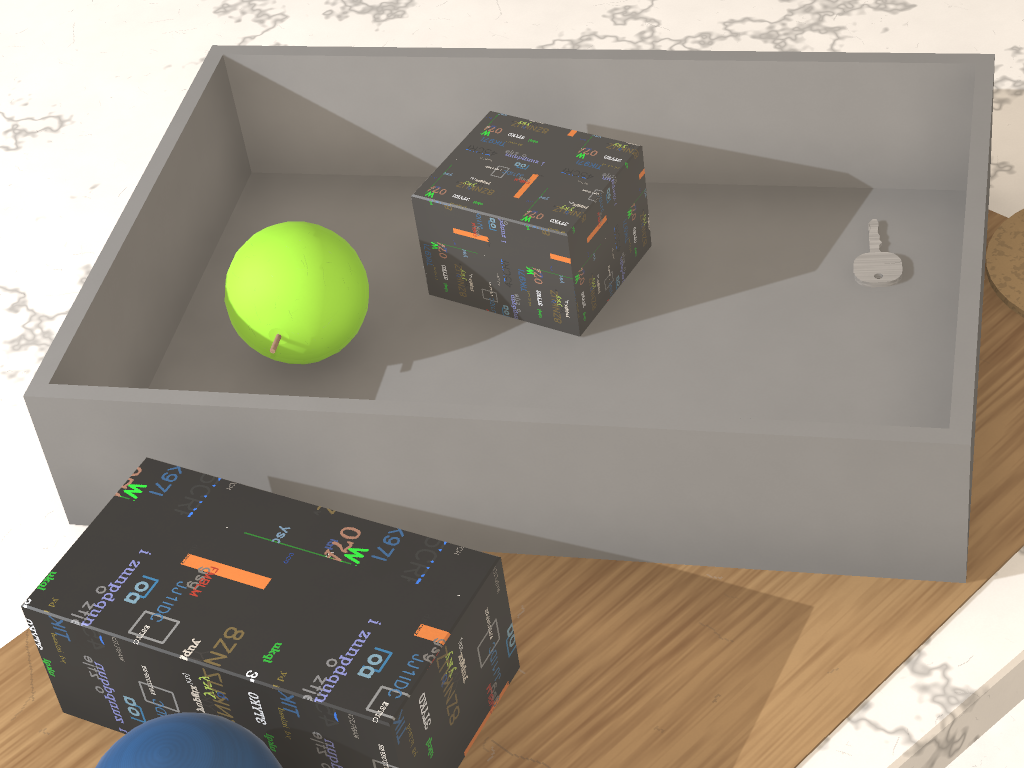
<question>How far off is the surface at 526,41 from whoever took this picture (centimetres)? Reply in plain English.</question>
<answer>From the viewpoint of this photo, the surface at 526,41 is 117.1 centimeters away.</answer>
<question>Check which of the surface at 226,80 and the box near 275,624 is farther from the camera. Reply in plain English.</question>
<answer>For the surface at 226,80 versus the box near 275,624, the deeper object is the surface at 226,80.</answer>
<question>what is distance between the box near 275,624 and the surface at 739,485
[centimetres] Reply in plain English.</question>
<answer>A straight line from the box near 275,624 to the surface at 739,485 would be 18.7 centimeters long.</answer>
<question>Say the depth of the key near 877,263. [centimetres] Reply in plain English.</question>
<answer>Measured from the camera, the key near 877,263 is 98.2 centimeters away.</answer>
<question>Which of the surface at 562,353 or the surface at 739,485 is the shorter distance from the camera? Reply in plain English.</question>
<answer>Checking the surface at 562,353 against the surface at 739,485, the one with less depth is the surface at 739,485.</answer>
